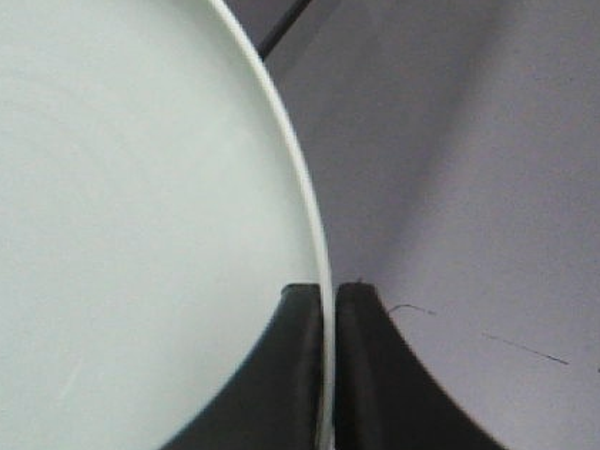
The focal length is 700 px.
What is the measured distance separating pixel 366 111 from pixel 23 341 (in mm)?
1553

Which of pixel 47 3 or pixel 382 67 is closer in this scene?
pixel 47 3

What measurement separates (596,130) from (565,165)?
14.5cm

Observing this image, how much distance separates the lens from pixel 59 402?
157 millimetres

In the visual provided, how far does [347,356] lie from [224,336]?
2.13 inches

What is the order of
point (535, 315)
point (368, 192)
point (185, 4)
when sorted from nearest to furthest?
1. point (185, 4)
2. point (535, 315)
3. point (368, 192)

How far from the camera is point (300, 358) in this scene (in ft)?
0.30

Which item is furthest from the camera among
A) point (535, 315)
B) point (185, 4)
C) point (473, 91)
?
point (473, 91)

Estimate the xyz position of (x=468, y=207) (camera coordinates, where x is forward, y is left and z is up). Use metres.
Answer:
(1.454, -0.347, 0.037)

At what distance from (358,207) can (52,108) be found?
1.33 metres

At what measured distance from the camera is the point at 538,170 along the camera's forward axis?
150.4 centimetres

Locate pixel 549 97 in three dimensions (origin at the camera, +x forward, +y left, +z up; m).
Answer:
(1.652, -0.596, 0.305)

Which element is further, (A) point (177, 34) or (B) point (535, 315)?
(B) point (535, 315)

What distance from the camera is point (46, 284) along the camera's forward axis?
16.1 cm

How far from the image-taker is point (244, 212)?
5.83 inches

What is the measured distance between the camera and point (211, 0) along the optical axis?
13.2 centimetres

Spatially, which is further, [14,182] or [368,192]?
[368,192]

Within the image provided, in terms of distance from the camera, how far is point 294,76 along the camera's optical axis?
1.78m

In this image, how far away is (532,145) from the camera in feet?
5.09

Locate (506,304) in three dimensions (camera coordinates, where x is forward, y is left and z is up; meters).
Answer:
(1.298, -0.377, -0.144)

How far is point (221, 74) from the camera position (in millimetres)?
146

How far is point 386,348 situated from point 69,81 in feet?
0.33

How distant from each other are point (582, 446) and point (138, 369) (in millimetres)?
1123
